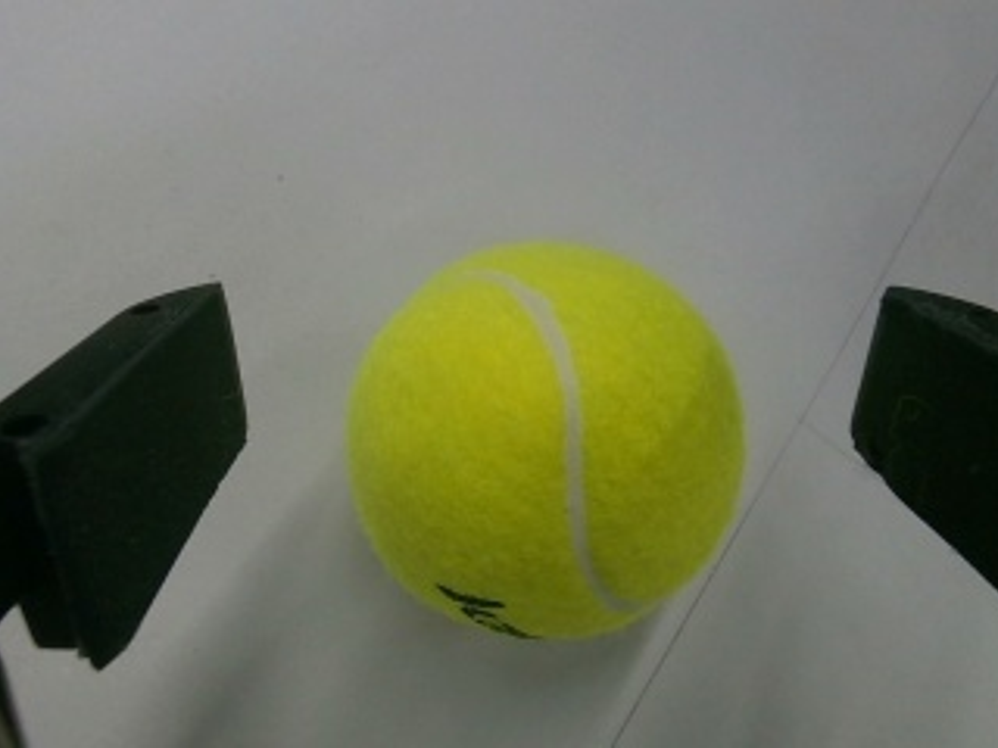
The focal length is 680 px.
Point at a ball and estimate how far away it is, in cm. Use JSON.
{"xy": [547, 437], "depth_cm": 8.6}
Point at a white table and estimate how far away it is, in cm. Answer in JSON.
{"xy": [232, 141], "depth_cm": 16.7}
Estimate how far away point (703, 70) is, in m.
0.209
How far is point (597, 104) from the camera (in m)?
0.195
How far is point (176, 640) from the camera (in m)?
0.124
